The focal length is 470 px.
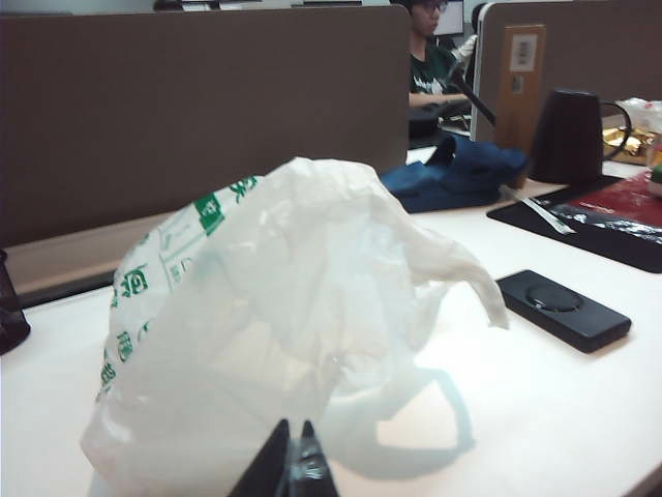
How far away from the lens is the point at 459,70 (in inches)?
38.51

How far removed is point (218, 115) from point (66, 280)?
0.339m

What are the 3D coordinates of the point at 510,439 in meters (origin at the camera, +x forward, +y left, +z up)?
(0.369, -0.133, -0.148)

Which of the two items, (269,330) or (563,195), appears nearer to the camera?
(269,330)

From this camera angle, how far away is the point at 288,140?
0.847 meters

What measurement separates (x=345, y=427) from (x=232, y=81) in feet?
1.924

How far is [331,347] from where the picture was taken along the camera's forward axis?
1.160 feet

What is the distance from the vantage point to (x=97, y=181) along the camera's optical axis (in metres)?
0.706

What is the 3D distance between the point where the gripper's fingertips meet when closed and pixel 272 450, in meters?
0.010

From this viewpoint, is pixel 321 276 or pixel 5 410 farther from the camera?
pixel 5 410

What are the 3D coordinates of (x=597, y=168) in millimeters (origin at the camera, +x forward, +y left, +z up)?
(944, -515, 163)

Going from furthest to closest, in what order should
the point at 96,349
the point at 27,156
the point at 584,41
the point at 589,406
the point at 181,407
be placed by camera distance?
the point at 584,41 → the point at 27,156 → the point at 96,349 → the point at 589,406 → the point at 181,407

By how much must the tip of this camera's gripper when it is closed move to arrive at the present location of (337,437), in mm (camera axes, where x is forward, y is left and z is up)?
(286, -7, -114)

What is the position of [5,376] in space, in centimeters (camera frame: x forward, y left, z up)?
(47.8, 34.0, -12.9)

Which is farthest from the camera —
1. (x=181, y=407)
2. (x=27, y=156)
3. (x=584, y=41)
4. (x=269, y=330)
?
(x=584, y=41)

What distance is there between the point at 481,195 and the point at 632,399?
50.1 cm

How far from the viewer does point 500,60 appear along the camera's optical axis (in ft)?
3.233

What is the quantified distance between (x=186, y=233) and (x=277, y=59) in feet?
1.616

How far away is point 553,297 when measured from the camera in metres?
0.520

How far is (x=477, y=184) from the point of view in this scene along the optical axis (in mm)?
833

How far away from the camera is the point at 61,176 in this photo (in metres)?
0.678

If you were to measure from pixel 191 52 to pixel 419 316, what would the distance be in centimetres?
56.9

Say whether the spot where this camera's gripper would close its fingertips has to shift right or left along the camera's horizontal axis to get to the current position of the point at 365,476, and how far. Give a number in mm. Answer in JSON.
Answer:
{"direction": "right", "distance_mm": 28}

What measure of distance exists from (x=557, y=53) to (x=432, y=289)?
0.923 meters

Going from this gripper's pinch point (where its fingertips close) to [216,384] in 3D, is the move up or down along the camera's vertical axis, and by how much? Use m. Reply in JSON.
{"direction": "down", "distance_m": 0.046}

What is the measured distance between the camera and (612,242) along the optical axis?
677mm

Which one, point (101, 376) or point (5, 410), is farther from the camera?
point (5, 410)
